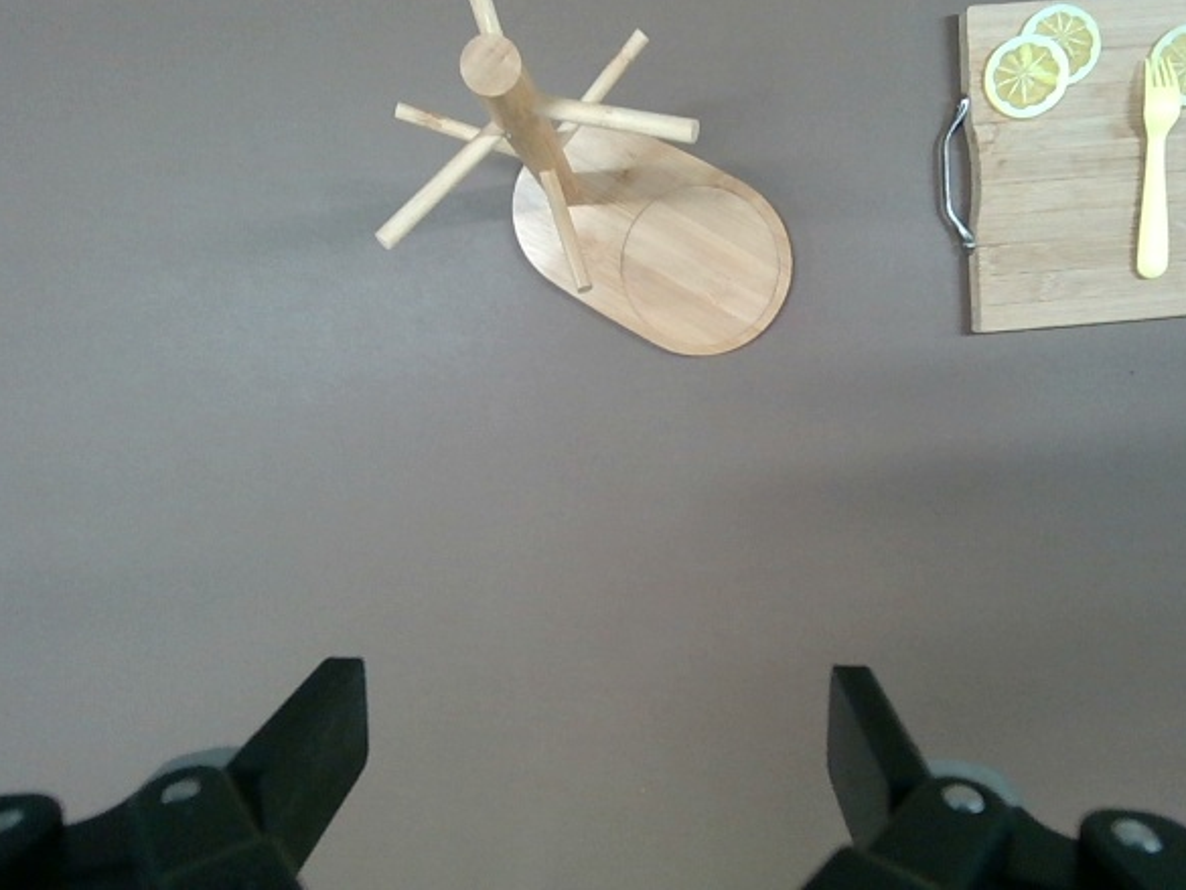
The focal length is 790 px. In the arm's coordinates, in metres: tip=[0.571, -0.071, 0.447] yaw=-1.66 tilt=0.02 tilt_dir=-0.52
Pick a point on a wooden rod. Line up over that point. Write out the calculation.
Wooden rod: pixel (550, 181)
Going straight down, the gripper lands at: (631, 453)
Gap right in the image ≈ -0.042 m
Gap up in the image ≈ 0.178 m
Image right, in the arm's axes = (cos(yaw), sin(yaw)) = (cos(-1.66), sin(-1.66)) = (-0.089, -0.996)
Image up, in the arm's axes = (-sin(yaw), cos(yaw)) = (0.996, -0.089)
Move = gap right * image right + gap up * image up = -0.042 * (-0.089, -0.996) + 0.178 * (0.996, -0.089) = (0.181, 0.026) m
Goal = tip + move = (0.571, -0.071) + (0.181, 0.026) = (0.752, -0.045) m
Length of the move = sqrt(0.181^2 + 0.026^2) = 0.183 m
Lined up to begin with (within 0.02 m)? 0.183 >= 0.02, so no
